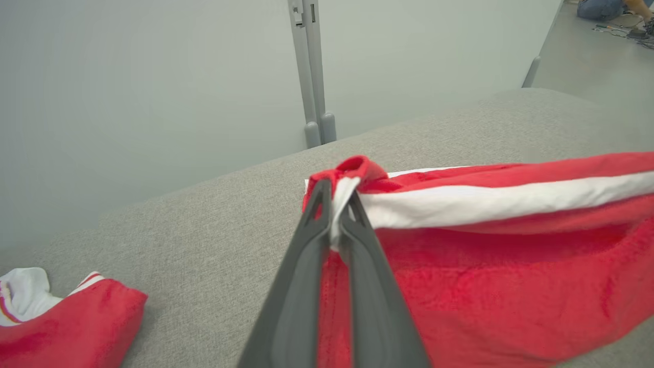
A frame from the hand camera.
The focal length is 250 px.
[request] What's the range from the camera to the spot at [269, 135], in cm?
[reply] around 61.5 cm
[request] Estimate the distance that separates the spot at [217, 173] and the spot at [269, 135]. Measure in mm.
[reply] around 154 mm
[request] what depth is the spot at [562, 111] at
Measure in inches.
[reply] around 15.6 in
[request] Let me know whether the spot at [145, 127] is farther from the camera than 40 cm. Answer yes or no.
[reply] yes
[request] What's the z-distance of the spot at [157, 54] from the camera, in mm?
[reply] around 428 mm
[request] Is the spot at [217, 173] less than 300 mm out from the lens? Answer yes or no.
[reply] no
